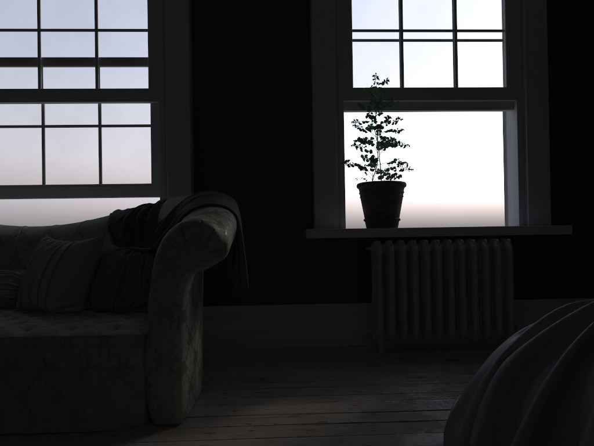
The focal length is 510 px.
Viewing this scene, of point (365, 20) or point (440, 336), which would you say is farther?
point (365, 20)

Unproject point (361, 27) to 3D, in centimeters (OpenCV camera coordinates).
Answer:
(50, -160, 400)

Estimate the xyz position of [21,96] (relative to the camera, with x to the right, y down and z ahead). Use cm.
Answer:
(-207, -102, 386)

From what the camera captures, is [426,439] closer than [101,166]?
Yes

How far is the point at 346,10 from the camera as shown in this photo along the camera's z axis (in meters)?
3.98

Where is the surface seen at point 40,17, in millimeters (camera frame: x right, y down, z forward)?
(-1941, -1637, 3898)

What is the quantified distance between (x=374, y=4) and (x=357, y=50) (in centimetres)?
38

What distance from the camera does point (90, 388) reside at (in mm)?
2317

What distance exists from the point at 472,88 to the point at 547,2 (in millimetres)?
994

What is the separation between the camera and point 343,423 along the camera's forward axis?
2351 mm

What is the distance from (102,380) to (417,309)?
2219 mm

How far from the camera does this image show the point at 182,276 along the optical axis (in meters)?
2.34

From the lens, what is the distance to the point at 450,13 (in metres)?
4.04

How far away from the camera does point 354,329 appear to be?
4.03m

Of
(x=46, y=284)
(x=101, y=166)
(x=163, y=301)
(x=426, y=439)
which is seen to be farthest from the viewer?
(x=101, y=166)

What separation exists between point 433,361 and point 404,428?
1.30 meters

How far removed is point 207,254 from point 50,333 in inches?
32.0

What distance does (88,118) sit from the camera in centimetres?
396

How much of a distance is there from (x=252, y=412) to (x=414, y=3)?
327 cm

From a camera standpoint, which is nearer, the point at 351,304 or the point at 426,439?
the point at 426,439

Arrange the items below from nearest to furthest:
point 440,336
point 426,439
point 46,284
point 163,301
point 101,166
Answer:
point 426,439 → point 163,301 → point 46,284 → point 440,336 → point 101,166

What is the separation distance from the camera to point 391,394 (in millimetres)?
2768

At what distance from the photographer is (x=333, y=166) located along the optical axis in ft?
12.9
